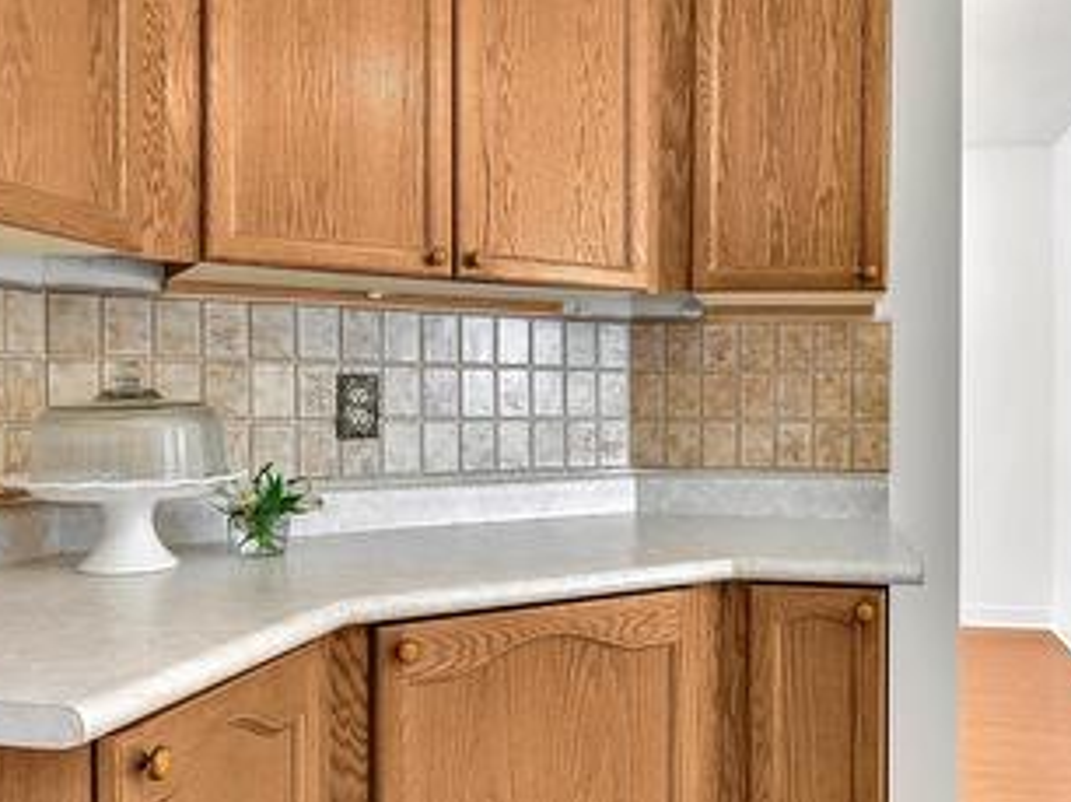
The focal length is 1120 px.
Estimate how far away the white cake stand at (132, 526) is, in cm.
165.5
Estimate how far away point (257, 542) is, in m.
1.844
